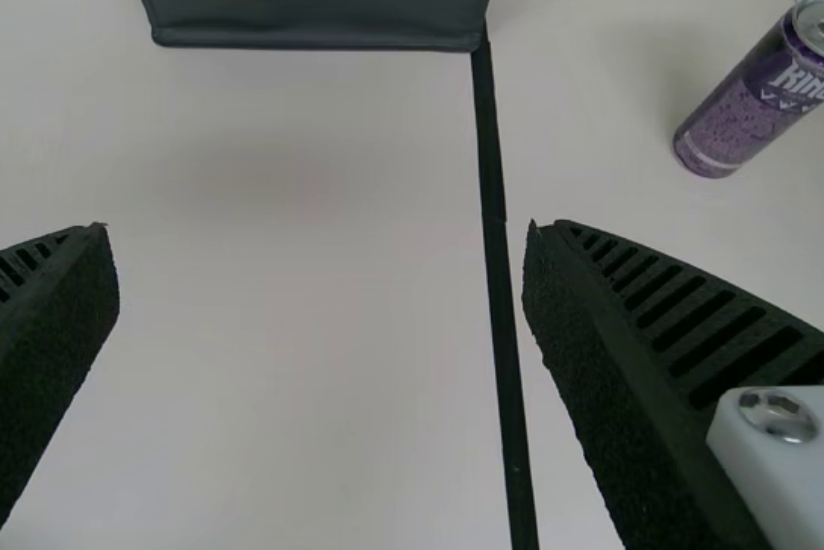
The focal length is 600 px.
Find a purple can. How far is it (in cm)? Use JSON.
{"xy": [759, 93], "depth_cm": 39.7}
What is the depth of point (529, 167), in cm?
49.3
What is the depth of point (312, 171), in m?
0.488
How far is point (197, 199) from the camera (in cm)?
47.5
